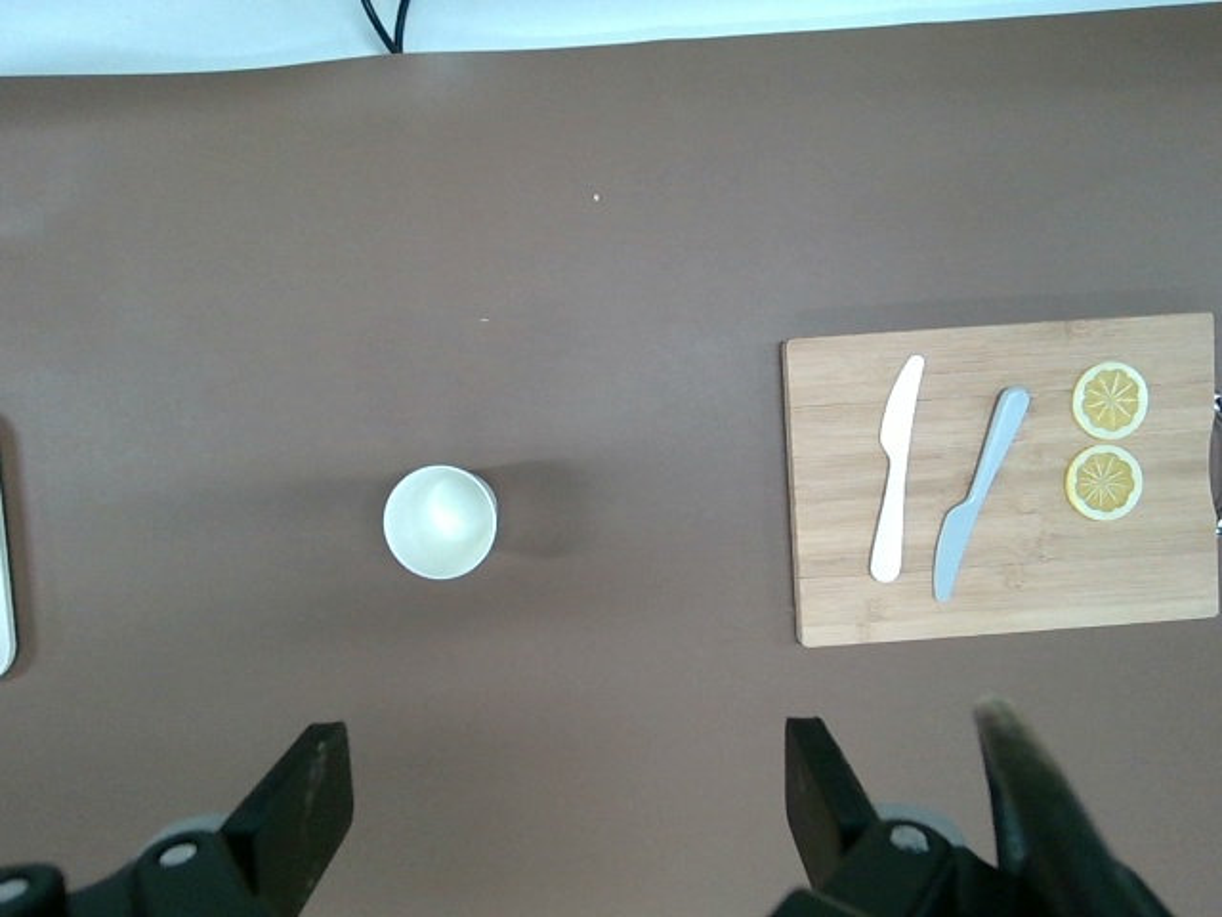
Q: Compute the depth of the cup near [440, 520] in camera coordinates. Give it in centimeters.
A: The cup near [440, 520] is at a depth of 56cm.
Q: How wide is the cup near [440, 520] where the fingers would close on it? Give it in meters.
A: The real width of the cup near [440, 520] is roughly 0.08m.
